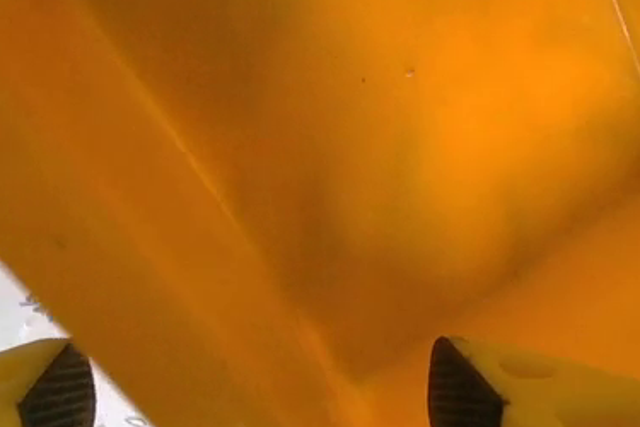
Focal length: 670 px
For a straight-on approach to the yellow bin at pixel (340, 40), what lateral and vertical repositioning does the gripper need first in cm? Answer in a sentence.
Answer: To center the yellow bin on the tool axis, the gripper moves 1.7 cm right and 2.8 cm up.
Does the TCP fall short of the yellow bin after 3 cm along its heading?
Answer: Yep.
